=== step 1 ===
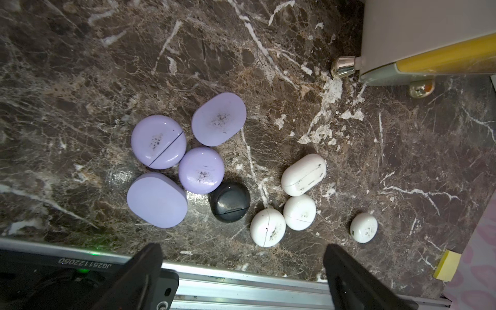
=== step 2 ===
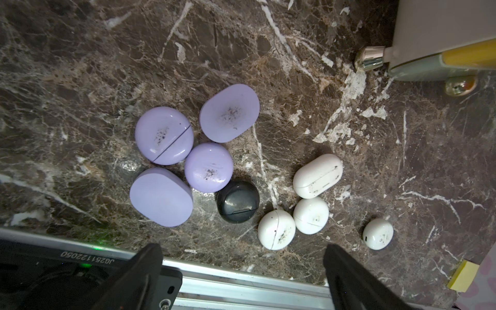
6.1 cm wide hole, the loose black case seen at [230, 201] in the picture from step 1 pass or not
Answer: Yes.
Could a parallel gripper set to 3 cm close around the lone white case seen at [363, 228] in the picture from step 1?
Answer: No.
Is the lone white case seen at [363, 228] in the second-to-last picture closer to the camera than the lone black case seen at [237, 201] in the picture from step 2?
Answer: No.
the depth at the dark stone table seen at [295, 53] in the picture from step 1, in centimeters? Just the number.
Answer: 21.1
